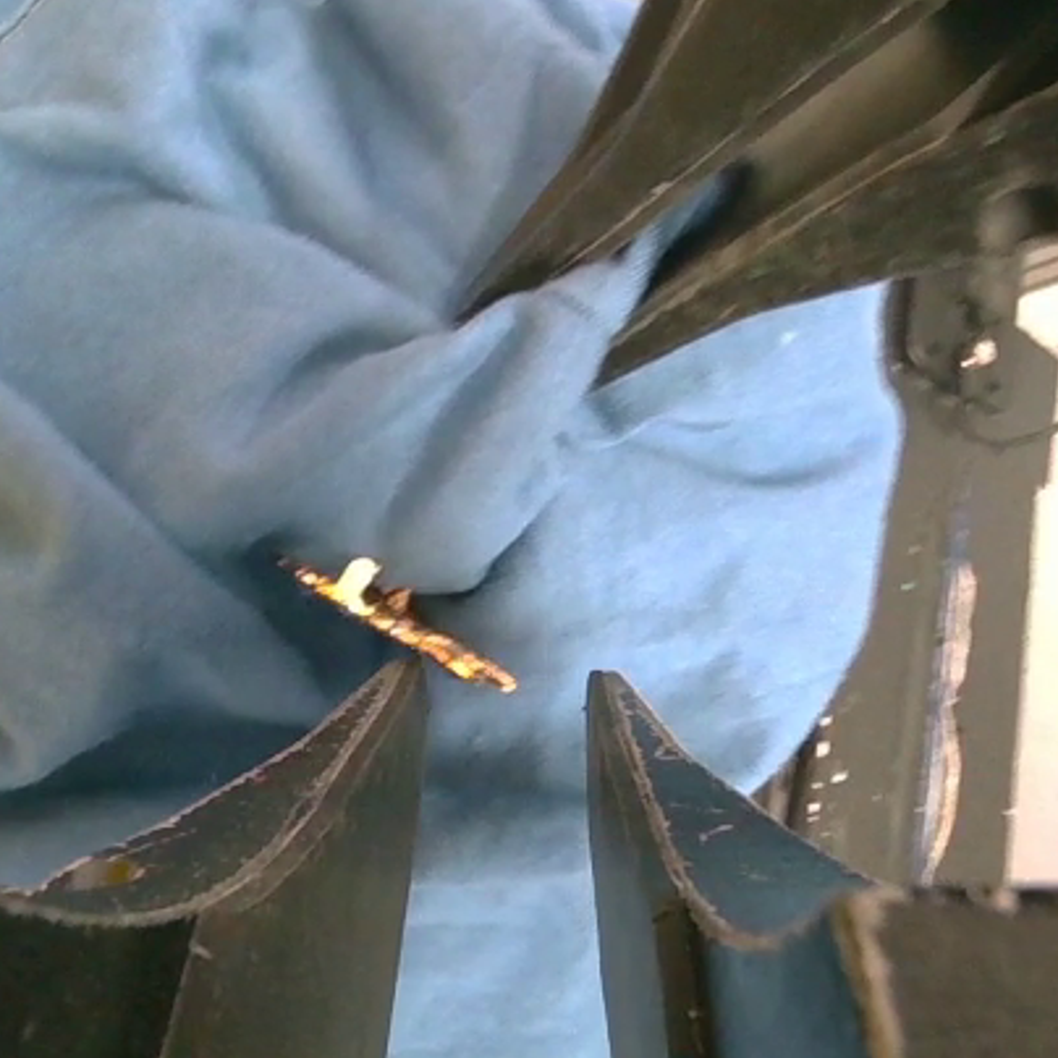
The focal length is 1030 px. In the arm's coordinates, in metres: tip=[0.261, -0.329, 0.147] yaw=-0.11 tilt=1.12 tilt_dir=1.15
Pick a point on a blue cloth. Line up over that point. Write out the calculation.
Blue cloth: pixel (184, 229)
Spot straight below the gripper: (468, 693)
Gap right in the image ≈ -0.045 m
Gap up in the image ≈ 0.065 m
Image right, in the arm's axes = (cos(yaw), sin(yaw)) = (cos(-0.11), sin(-0.11)) = (0.994, -0.110)
Image up, in the arm's axes = (-sin(yaw), cos(yaw)) = (0.110, 0.994)
Move = gap right × image right + gap up × image up = -0.045 × (0.994, -0.110) + 0.065 × (0.110, 0.994) = (-0.038, 0.070) m
Target = tip + move = (0.261, -0.329) + (-0.038, 0.070) = (0.223, -0.259) m
Length of the move = √((-0.038)² + 0.070²) = 0.080 m
Already lined up (within 0.02 m)? 0.080 ≥ 0.02, so no
